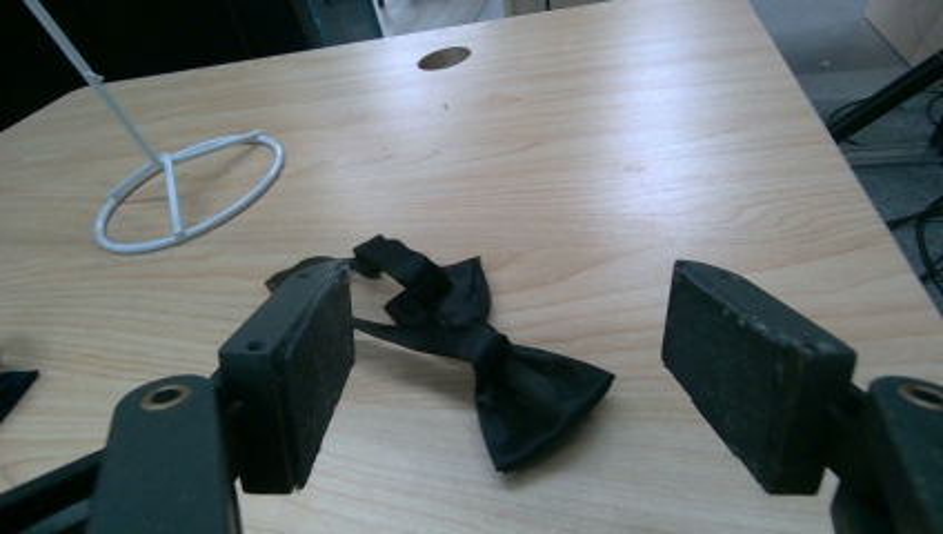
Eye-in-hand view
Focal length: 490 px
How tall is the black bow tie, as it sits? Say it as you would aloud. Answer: three centimetres
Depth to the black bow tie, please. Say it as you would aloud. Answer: sixteen centimetres
